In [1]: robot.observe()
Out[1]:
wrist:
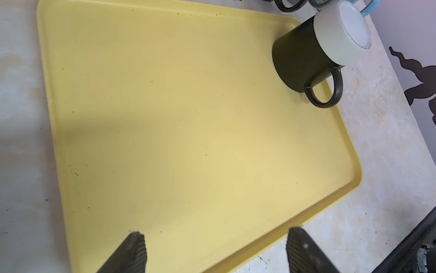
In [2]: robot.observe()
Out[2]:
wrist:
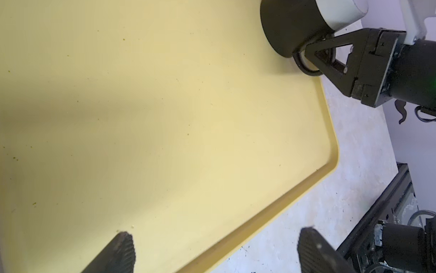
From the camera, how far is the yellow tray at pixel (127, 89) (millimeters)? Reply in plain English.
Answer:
180 mm.
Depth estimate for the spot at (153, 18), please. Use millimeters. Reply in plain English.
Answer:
Close to 199 mm.
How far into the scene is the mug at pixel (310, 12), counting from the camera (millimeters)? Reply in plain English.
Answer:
262 mm.
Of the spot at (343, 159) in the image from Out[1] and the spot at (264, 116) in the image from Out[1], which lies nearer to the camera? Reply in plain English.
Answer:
Closer: the spot at (264, 116) in the image from Out[1]
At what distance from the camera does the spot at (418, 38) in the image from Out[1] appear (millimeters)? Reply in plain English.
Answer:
The camera is 598 mm from the spot at (418, 38) in the image from Out[1].
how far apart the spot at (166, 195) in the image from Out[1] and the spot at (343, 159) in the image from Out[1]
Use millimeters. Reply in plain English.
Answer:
284 mm
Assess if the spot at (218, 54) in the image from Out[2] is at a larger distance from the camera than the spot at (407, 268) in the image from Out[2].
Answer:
No
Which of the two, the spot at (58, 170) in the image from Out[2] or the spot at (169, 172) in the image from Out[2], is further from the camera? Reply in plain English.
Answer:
I think the spot at (169, 172) in the image from Out[2].
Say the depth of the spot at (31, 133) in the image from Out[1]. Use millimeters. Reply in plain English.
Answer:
The camera is 181 mm from the spot at (31, 133) in the image from Out[1].
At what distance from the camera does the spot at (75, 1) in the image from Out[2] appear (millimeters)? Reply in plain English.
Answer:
It's about 159 mm away.
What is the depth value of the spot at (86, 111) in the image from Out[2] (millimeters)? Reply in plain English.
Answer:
160 mm or so.
